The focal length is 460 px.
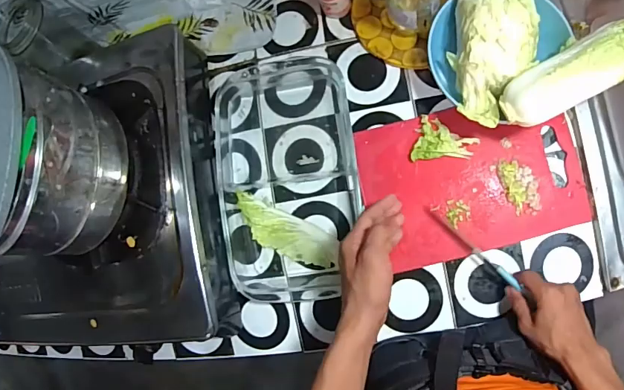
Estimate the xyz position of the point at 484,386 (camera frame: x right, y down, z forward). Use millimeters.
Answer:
(158, 190, 396)

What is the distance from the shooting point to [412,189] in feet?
1.801

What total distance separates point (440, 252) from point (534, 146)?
0.578ft

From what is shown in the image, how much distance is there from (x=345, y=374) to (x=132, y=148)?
35.6 cm

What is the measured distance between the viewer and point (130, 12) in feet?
2.042

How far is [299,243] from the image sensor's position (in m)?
0.579

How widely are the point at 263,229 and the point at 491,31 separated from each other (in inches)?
14.06

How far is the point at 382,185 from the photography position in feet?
1.837

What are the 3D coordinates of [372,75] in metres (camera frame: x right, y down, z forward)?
(0.076, -0.155, 0.576)

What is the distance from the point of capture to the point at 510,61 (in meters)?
0.430

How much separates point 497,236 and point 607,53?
254 mm

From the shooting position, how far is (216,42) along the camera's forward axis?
0.625m

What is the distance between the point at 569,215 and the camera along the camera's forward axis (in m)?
0.501

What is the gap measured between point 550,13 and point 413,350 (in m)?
0.424

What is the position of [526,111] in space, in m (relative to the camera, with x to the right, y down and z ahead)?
(0.218, -0.086, 0.428)

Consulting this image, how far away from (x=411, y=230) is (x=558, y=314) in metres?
0.206

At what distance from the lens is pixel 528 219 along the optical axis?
51.0 centimetres

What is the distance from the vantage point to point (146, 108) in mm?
505
